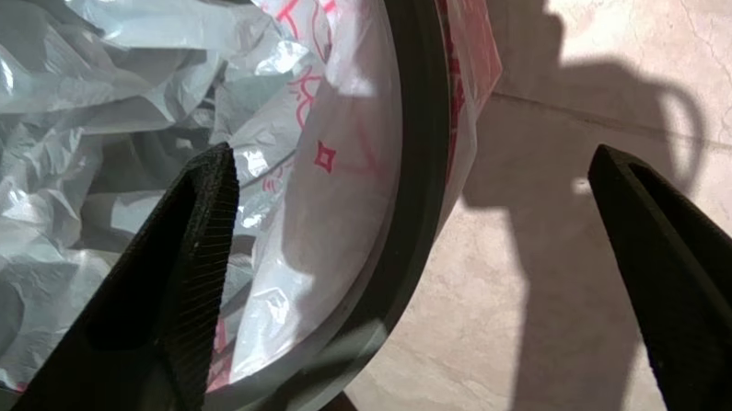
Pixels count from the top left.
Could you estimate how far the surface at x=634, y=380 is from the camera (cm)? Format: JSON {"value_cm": 49.3}
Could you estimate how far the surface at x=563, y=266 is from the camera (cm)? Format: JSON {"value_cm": 46.4}
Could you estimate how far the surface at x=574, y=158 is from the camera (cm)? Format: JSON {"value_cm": 42.8}
